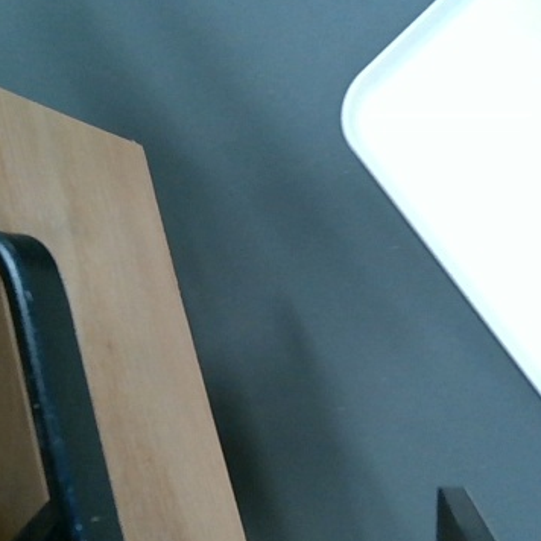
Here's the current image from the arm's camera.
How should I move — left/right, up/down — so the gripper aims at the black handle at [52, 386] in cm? Left: 4 centimeters, then up: 4 centimeters.
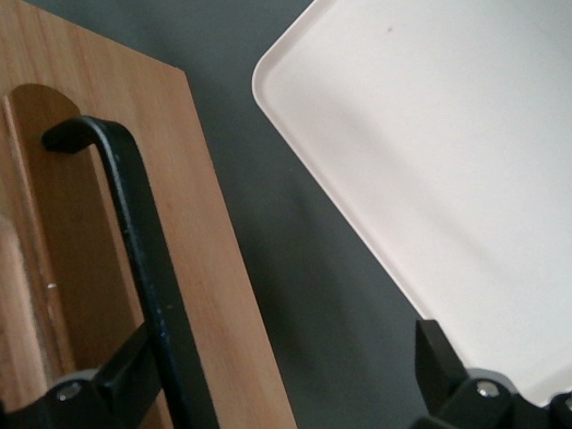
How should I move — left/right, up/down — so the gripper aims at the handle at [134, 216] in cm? Left: 5 centimeters, then up: 4 centimeters.
